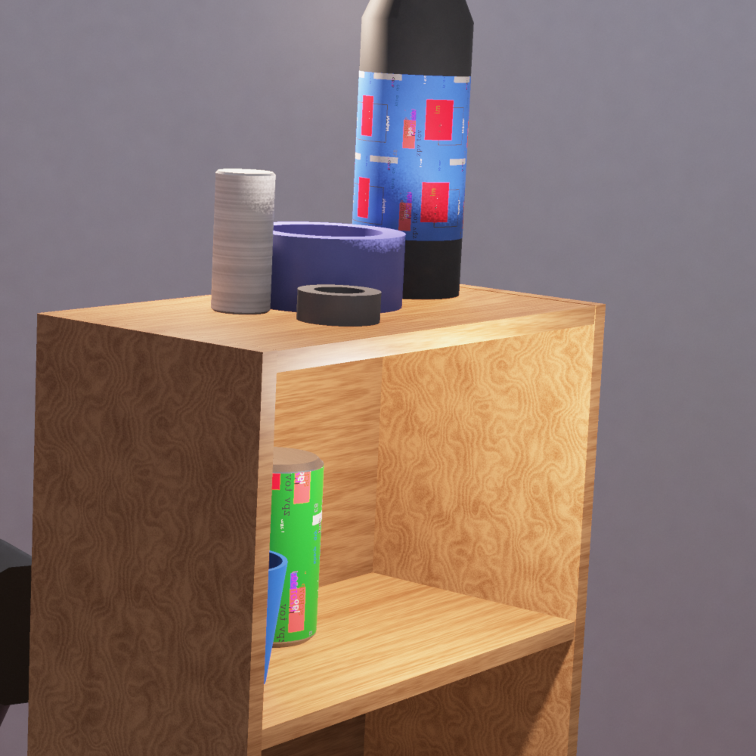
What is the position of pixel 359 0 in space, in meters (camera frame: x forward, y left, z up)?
(4.360, 0.037, 0.748)

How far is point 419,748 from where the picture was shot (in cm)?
163.0

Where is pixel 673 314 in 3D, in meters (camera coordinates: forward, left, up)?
(4.460, -0.600, 0.129)

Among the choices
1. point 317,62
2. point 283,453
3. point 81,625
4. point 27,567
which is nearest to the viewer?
point 81,625

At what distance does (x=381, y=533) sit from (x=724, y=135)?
2917 millimetres

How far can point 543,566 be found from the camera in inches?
60.82

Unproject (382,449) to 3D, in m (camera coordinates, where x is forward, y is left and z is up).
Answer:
(1.622, -0.004, -0.053)

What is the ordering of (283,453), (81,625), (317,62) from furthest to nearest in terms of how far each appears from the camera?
1. (317,62)
2. (283,453)
3. (81,625)

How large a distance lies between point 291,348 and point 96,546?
18.5cm

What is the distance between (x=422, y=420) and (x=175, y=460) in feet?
1.17

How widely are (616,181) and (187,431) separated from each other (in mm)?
3233

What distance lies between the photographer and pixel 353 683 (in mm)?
1366

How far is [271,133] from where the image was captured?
14.446 ft

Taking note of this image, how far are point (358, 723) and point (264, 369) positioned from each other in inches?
19.83

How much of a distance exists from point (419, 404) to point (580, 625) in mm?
198

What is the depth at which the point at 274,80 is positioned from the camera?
14.389ft

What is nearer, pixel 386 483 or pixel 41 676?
pixel 41 676

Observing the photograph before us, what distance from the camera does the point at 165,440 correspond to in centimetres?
127.7

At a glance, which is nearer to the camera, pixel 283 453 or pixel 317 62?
pixel 283 453

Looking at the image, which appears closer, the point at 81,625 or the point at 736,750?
the point at 81,625

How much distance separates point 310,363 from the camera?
1.26 m

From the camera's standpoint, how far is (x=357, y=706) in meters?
1.34

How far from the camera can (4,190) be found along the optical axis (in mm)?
4423
